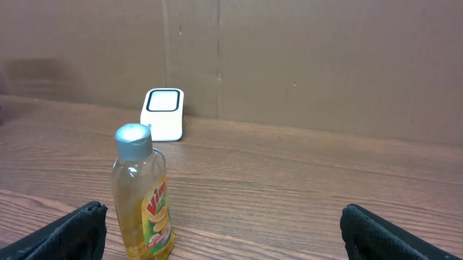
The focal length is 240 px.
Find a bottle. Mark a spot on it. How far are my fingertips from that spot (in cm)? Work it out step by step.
Where the fingertips would meet: at (228, 215), depth: about 9.5 cm
Bottle: at (139, 169), depth: about 21.4 cm
Ahead = object depth - fingertip depth = 21.4 - 9.5 = 11.9 cm
Right of the fingertips: about -8.2 cm
Down from the fingertips: about 0.2 cm
Total distance = sqrt(ahead^2 + right^2 + down^2) = sqrt(11.9^2 + (-8.2)^2 + 0.2^2) = 14.5 cm
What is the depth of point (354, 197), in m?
0.378
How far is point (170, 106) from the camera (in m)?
0.532
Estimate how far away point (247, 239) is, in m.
0.300
